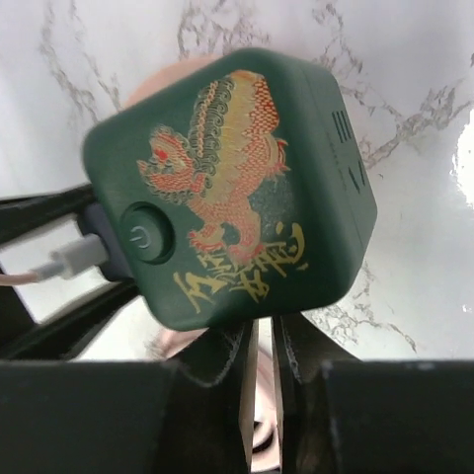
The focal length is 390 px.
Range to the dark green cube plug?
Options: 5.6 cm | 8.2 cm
8.2 cm
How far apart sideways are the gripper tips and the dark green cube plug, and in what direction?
Left: 0.6 cm.
